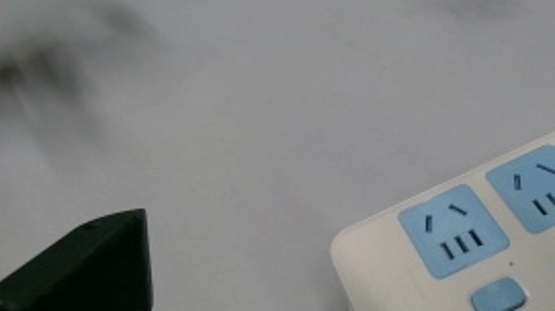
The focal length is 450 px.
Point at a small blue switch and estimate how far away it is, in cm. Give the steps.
Position in the image: (500, 299)
Edge pixels: (474, 310), (521, 286)
Span in the image = sqrt((521 - 474)^2 + (310 - 286)^2) = 53 px
Physical span: about 2.0 cm
Distance = focal length * physical span / span in the image = 450 * 2.0 / 53 = 17.0 cm
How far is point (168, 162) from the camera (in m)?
0.278
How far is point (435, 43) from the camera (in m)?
0.282
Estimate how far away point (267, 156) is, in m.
0.263
